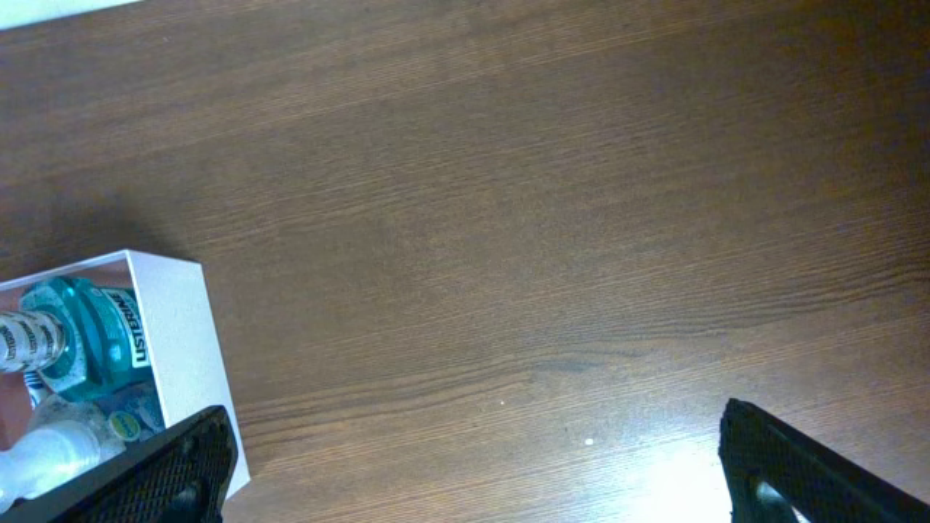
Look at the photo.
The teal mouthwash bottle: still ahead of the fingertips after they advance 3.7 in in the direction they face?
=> Yes
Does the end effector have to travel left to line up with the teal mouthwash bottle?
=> Yes
